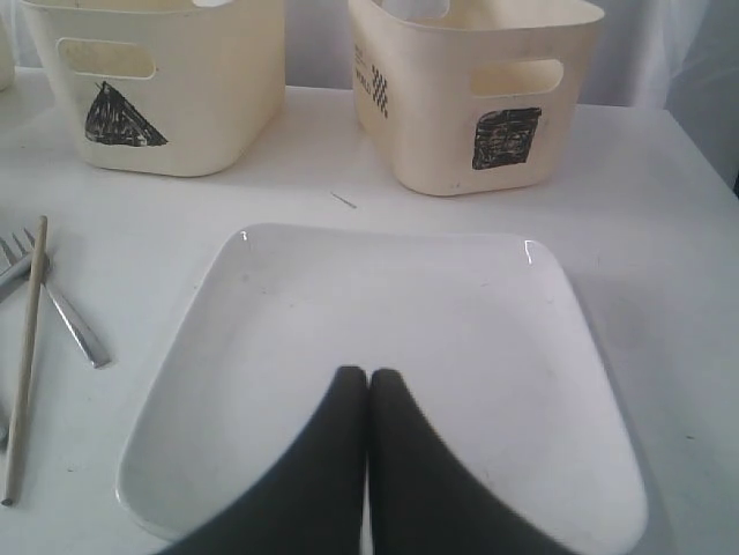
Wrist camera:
How much reach is still needed along the approach axis to get level with the squarish white plate near (381, 300) in m? Digits only.
0.262

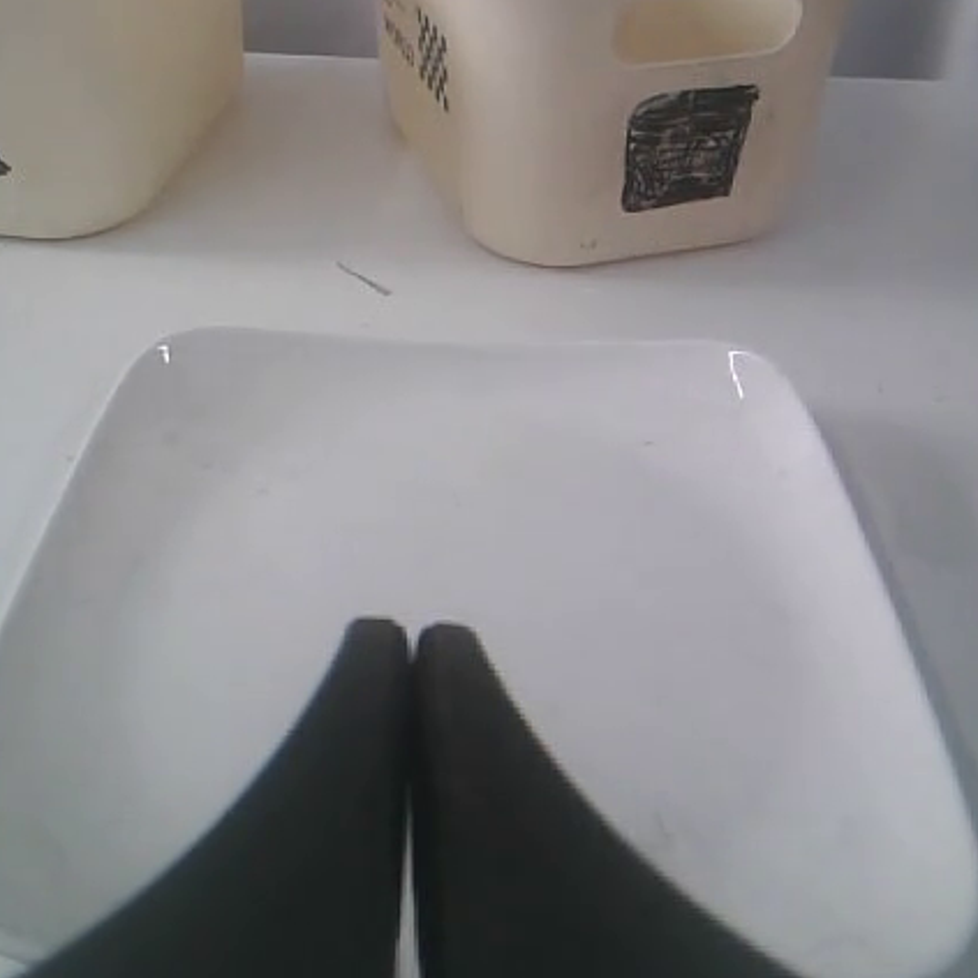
How much reach is still needed along the approach axis to get level with the plate near (597, 535) in m? Digits only.
0.232

